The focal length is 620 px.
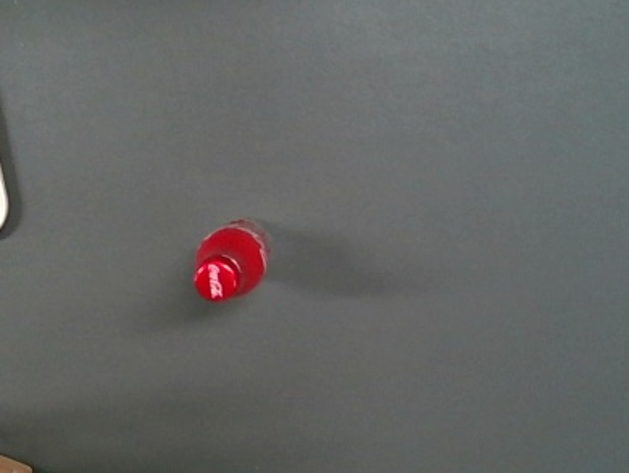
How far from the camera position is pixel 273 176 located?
565mm

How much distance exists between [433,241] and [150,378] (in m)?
0.295

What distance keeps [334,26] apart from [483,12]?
0.414ft

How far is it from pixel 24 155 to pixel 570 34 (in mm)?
492

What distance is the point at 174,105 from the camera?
21.91 inches

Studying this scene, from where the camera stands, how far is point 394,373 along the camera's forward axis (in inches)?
23.04

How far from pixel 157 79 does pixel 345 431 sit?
37.0 centimetres

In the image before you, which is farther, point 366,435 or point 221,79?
point 366,435

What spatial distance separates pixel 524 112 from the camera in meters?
0.564

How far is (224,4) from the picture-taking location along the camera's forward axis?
54.9 cm

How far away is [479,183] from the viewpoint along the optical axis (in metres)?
0.569

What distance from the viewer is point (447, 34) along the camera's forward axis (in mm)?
556

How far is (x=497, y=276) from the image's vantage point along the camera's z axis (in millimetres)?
578

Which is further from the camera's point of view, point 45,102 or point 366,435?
point 366,435

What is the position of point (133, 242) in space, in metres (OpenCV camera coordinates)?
(-0.169, 0.006, 0.569)

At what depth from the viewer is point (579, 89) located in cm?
56.4

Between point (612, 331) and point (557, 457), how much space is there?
131mm

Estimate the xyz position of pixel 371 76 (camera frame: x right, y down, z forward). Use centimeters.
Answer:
(4.9, -13.8, 55.8)

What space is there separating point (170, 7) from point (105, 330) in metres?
0.300

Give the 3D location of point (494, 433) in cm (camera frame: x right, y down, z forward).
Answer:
(17.0, 18.8, 59.3)
